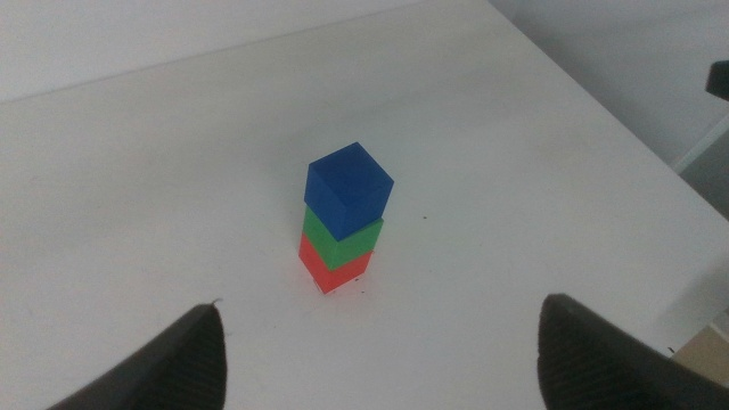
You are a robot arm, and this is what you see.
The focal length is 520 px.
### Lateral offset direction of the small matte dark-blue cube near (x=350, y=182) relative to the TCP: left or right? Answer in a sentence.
Pretty sure it's left.

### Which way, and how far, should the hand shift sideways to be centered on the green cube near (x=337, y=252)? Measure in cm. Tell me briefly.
2.6 centimeters to the left or so.

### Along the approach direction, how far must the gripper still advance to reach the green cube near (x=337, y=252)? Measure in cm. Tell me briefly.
30.0 centimeters from the fingertips.

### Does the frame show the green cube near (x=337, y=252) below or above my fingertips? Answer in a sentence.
The green cube near (x=337, y=252) appears above the fingertips in the frame.

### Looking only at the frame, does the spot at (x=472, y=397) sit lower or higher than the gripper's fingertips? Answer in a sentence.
The spot at (x=472, y=397) is lower in the frame.

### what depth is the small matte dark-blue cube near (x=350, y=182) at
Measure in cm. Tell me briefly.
Roughly 40.5 centimeters.

